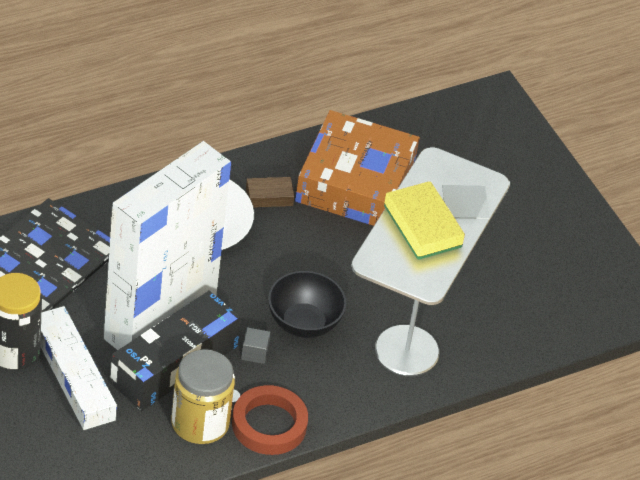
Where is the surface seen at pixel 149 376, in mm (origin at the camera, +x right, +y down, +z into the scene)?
(-246, 197, 3870)

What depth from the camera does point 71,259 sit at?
408.5cm

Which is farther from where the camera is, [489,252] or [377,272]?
[489,252]

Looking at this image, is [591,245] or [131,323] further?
[591,245]

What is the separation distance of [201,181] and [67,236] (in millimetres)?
375

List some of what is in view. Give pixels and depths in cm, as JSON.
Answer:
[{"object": "box", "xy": [75, 370], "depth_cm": 390.4}]

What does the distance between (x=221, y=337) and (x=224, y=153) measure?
1.410 ft

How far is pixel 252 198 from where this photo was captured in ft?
13.754

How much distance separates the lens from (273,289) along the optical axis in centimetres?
403.9

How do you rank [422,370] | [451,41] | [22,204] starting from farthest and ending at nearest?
1. [451,41]
2. [22,204]
3. [422,370]

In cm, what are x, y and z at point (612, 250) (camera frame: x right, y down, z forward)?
(46.1, 1.7, 422.5)

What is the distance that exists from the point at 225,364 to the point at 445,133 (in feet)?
2.373

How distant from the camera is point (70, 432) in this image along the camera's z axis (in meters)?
3.874

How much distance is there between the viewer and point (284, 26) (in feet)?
18.870

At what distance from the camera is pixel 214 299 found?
156.72 inches

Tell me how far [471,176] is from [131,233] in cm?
50.6

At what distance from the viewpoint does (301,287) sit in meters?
4.076

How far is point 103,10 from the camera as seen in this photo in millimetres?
5728
